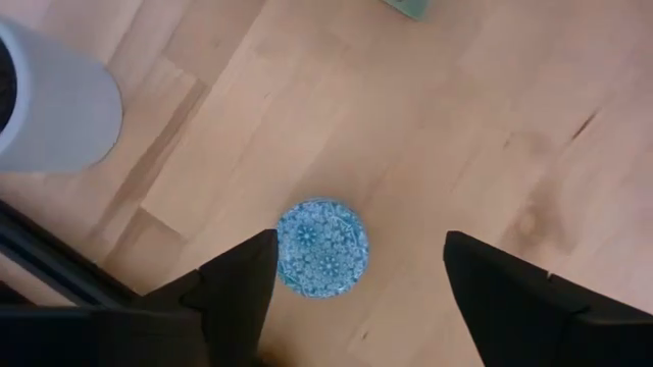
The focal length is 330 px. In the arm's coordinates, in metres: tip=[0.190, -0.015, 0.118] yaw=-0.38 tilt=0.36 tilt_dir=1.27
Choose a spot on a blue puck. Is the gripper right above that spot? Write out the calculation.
Blue puck: at (323, 248)
Spot straight below the gripper: (351, 218)
Error right in the image: about -0.016 m
Error up in the image: about -0.018 m
Image right, in the arm's axes = (cos(yaw), sin(yaw)) = (cos(-0.38), sin(-0.38)) = (0.929, -0.371)
Image up, in the arm's axes = (-sin(yaw), cos(yaw)) = (0.371, 0.929)
Move = error right * image right + error up * image up = -0.016 * (0.929, -0.371) + (-0.018) * (0.371, 0.929) = (-0.022, -0.011) m
New position = tip + move = (0.190, -0.015) + (-0.022, -0.011) = (0.168, -0.026) m
Length of the move = sqrt((-0.022)^2 + (-0.011)^2) = 0.025 m
Lined up (within 0.02 m)? 0.025 >= 0.02, so no
